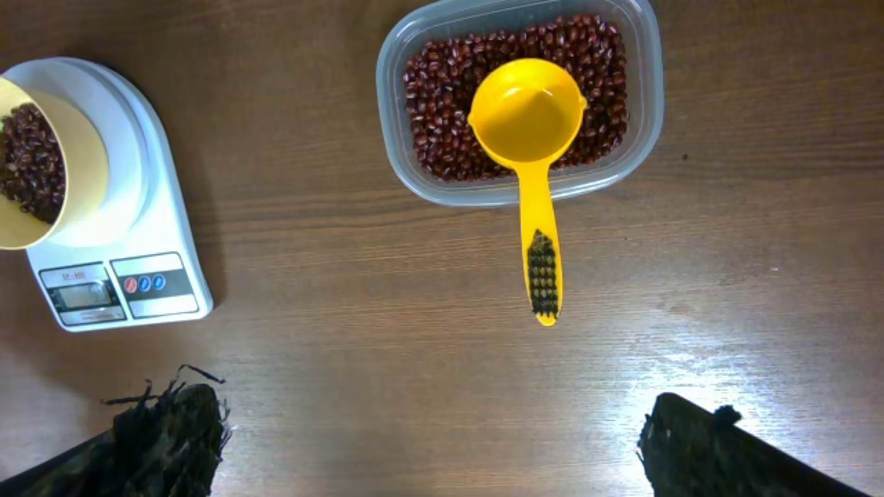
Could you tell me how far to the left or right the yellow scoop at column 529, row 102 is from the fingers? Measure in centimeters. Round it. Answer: Right: 5 cm
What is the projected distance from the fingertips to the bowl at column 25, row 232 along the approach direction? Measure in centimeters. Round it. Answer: 23 cm
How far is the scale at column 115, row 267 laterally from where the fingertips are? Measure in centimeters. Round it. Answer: Left: 28 cm
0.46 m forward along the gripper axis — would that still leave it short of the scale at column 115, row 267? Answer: Nope
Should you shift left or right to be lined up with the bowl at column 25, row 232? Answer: Left
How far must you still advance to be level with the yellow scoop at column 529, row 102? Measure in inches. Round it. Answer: 9 in
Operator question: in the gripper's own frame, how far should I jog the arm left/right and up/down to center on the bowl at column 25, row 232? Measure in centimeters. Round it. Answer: Left: 31 cm, down: 6 cm
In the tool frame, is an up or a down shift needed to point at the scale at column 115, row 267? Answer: Down
